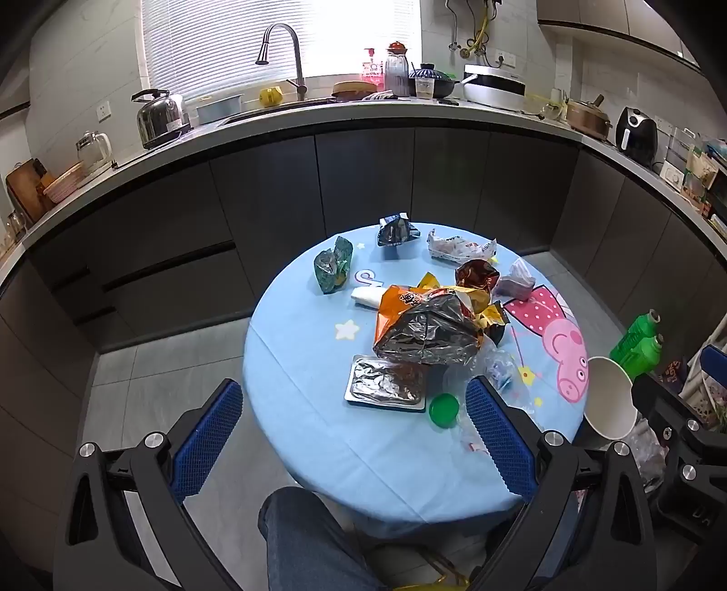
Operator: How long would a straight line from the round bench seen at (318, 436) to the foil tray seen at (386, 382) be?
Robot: About 4.3 in.
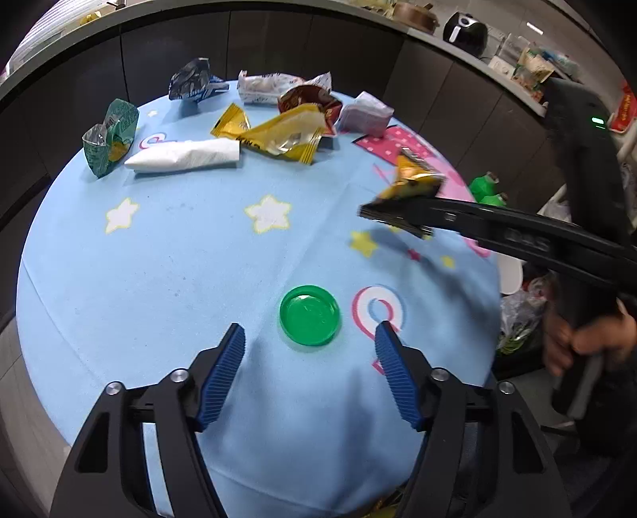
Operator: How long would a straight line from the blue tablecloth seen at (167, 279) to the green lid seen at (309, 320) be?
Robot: About 3.9 in.
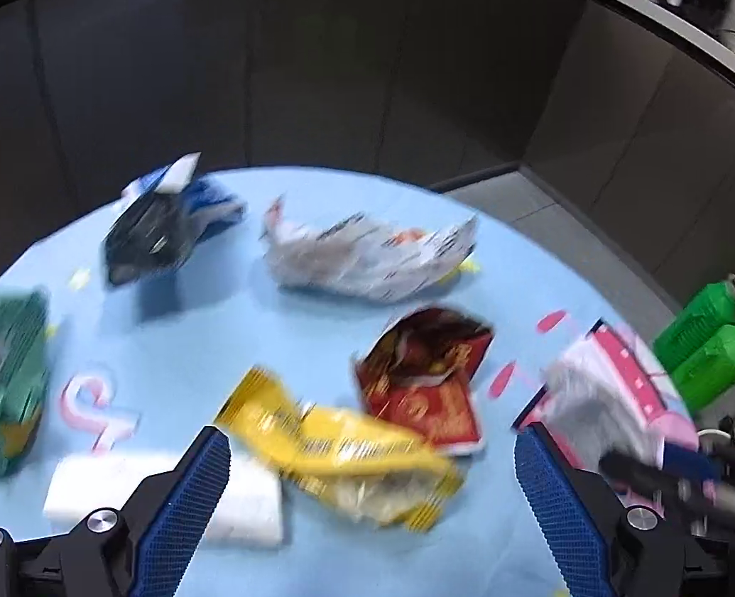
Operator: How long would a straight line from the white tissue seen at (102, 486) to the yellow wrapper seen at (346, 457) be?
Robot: About 4.7 in.
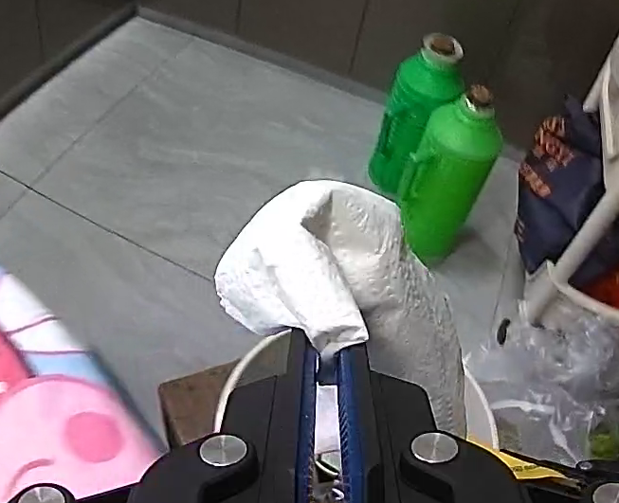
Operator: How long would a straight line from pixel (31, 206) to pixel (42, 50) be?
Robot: About 15.7 in.
